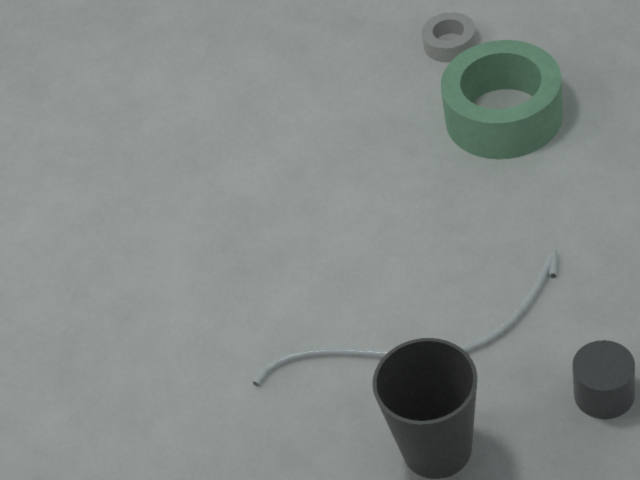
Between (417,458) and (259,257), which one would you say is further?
(259,257)

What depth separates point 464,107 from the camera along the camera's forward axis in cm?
137.4

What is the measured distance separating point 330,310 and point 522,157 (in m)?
0.24

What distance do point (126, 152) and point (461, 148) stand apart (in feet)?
1.09

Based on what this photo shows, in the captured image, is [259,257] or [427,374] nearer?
[427,374]

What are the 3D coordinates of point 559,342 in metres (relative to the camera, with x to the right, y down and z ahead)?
(0.200, 0.086, 1.243)

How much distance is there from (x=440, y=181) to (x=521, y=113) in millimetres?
98

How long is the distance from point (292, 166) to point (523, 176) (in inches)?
8.73

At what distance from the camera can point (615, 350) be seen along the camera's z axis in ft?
3.87

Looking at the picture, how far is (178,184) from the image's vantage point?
1435 millimetres

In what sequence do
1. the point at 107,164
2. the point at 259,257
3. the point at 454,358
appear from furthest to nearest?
1. the point at 107,164
2. the point at 259,257
3. the point at 454,358

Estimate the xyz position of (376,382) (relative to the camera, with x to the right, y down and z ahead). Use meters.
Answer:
(0.043, 0.108, 1.128)

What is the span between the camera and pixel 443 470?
1164mm

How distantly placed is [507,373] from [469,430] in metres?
0.10

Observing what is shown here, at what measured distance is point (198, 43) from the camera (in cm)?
156.8

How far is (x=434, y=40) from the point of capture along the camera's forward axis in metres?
1.48

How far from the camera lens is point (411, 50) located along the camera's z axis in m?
1.51

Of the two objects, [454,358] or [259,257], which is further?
[259,257]

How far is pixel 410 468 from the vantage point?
46.56 inches

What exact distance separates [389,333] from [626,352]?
20.9cm

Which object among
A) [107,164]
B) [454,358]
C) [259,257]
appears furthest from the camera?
[107,164]

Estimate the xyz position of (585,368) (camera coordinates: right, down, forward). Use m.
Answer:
(0.210, 0.102, 1.173)

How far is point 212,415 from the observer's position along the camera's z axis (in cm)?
125.0
